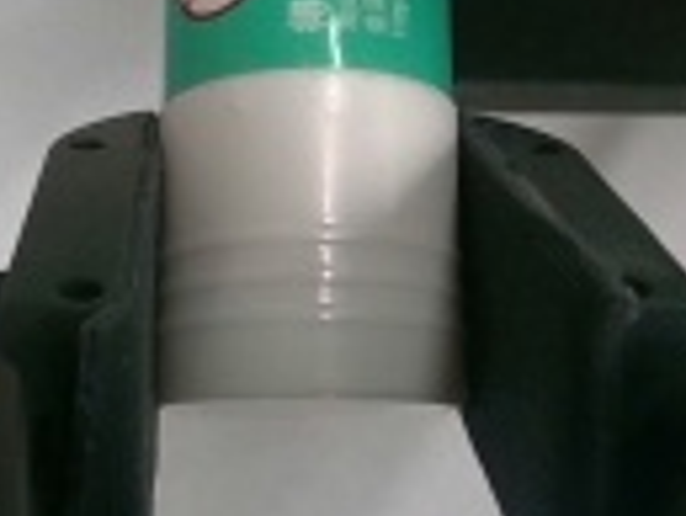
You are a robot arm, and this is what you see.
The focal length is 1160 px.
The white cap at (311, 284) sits 9 centimeters from the camera.
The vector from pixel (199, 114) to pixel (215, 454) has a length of 10 centimeters.
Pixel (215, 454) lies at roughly 18 centimeters from the camera.
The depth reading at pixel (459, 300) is 9 centimeters.
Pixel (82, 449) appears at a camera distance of 7 centimeters.
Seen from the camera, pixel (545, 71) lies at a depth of 12 centimeters.
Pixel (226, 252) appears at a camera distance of 9 centimeters.
